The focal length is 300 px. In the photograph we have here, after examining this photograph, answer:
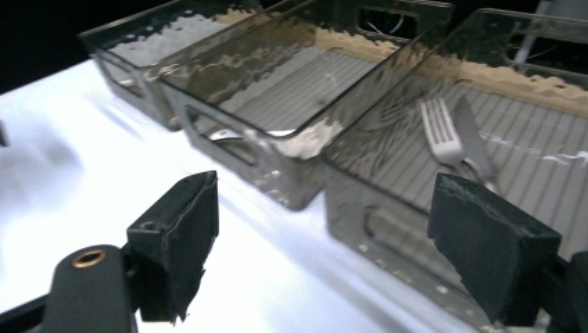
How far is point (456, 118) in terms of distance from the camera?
0.290 metres

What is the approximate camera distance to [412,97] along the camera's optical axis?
249 millimetres

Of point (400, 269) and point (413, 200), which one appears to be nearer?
point (400, 269)

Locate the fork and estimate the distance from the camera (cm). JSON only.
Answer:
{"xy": [444, 142], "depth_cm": 25.8}

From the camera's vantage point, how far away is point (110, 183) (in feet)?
0.930

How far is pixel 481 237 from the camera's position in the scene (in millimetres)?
75

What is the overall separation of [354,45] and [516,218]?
375 millimetres

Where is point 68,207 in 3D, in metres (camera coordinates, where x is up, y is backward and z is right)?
(-0.037, -0.268, -0.202)

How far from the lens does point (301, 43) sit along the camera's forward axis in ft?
1.346

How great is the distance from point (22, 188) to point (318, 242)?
297 millimetres

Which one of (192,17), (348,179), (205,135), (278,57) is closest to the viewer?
(348,179)

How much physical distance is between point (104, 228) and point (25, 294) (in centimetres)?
6.3

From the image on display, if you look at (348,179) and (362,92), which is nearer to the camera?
(348,179)

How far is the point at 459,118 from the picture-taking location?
0.289 meters

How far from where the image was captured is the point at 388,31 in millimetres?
365

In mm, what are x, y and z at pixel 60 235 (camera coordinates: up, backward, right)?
(-57, -248, -193)

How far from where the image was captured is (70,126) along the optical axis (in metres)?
0.361

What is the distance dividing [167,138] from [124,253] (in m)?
0.283
